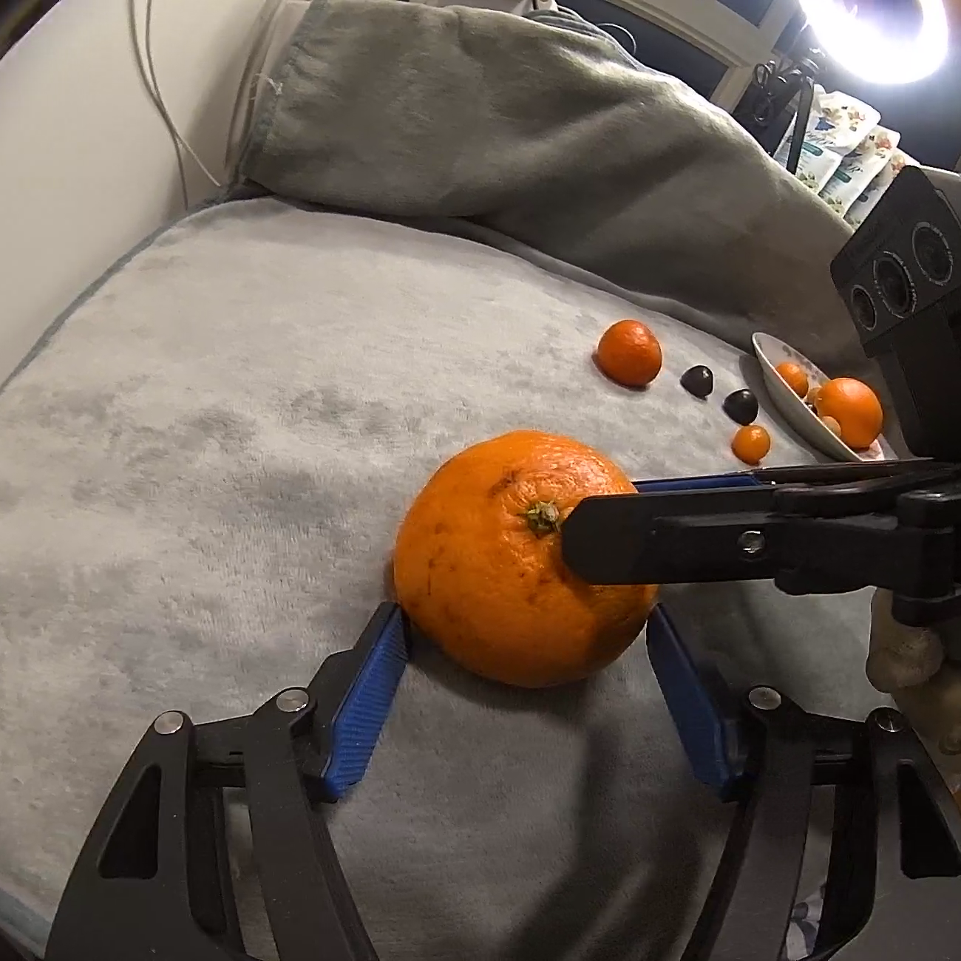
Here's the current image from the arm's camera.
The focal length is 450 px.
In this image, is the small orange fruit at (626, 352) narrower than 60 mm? yes
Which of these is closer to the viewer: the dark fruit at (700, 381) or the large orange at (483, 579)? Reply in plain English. Of the dark fruit at (700, 381) and the large orange at (483, 579), the shallower in depth is the large orange.
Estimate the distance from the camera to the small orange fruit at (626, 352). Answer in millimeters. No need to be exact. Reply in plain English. The depth at the small orange fruit at (626, 352) is 247 mm.
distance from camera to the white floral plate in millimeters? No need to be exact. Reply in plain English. Measured from the camera, the white floral plate is 323 mm away.
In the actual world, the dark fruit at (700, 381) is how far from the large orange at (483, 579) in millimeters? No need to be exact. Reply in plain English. The vector from the dark fruit at (700, 381) to the large orange at (483, 579) has a length of 247 mm.
